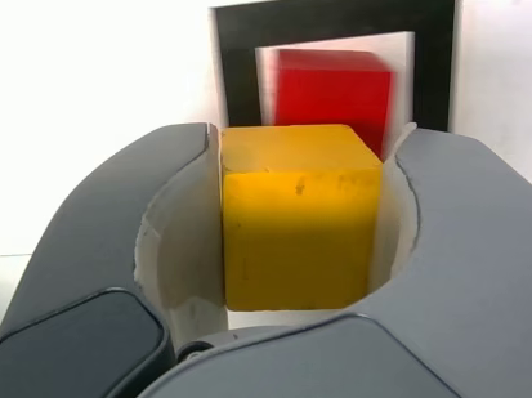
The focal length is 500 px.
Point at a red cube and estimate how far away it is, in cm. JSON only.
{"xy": [325, 85], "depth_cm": 16.9}
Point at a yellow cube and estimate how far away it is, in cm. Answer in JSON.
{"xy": [302, 184], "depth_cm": 11.6}
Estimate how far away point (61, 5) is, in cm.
20.9
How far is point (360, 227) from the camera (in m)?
0.117
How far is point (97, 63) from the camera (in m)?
0.218
